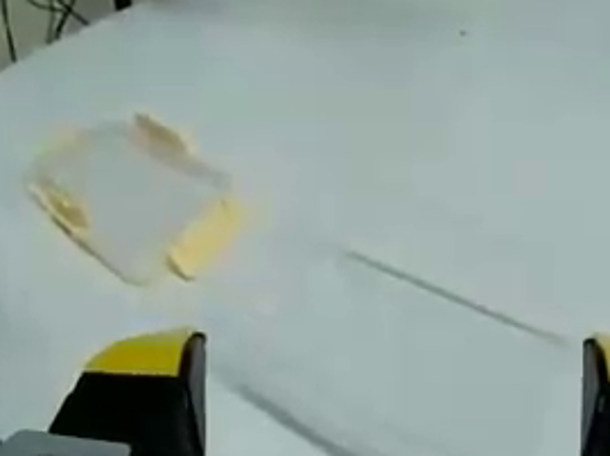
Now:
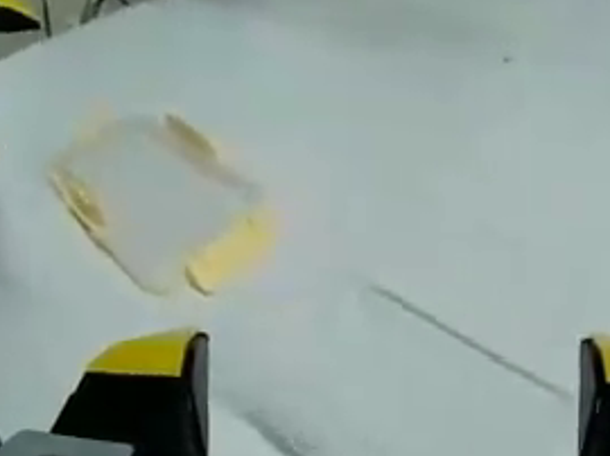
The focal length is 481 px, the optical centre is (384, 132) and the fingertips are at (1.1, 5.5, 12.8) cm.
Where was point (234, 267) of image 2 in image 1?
[213, 251]
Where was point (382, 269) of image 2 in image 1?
[357, 238]
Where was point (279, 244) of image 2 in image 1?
[253, 225]
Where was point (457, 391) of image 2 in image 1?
[444, 346]
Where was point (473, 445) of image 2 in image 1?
[465, 397]
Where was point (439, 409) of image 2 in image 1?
[428, 365]
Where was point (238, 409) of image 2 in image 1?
[231, 383]
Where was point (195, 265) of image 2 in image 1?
[175, 253]
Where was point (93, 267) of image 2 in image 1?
[77, 267]
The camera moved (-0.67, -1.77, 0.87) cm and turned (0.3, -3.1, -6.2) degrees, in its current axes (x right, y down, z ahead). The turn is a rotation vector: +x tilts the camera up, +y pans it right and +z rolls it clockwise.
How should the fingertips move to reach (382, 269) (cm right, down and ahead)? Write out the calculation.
In image 1: (357, 238)
Lens distortion: too large to triangulate
Estimated depth ≈ 28.1 cm
Right of the camera ≈ -0.1 cm
Down from the camera ≈ 8.3 cm
From the fingertips = (right, down, depth) - fingertips = (-0.1, 8.3, 28.1) - (1.1, 5.5, 12.8) = (-1.2, 2.8, 15.3) cm
Between the fingers? no
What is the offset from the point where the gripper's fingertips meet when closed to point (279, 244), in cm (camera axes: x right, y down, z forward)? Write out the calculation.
In image 1: (253, 225)
Lens distortion: small
Corrected for the turn = (253, 225) rotated by (-0.3, 3.1, 6.2) degrees = (271, 213)
Parallax in y = 213 - 244 = -31 px
Pixels from centre = 213 - 132 = 81 px
Depth = (focal length × move down - pixels from centre × move ahead) / parallax = (481 × (-1.77) - 81 × 0.87) / (-31) = (-851.37 - 70.47) / (-31) = -921.84 / (-31) = 29.7 cm
Right of the camera ≈ -6.8 cm
Down from the camera ≈ 7.2 cm
From the fingertips = (right, down, depth) - fingertips = (-6.8, 7.2, 29.7) - (1.1, 5.5, 12.8) = (-7.9, 1.7, 16.9) cm
Between the fingers? no
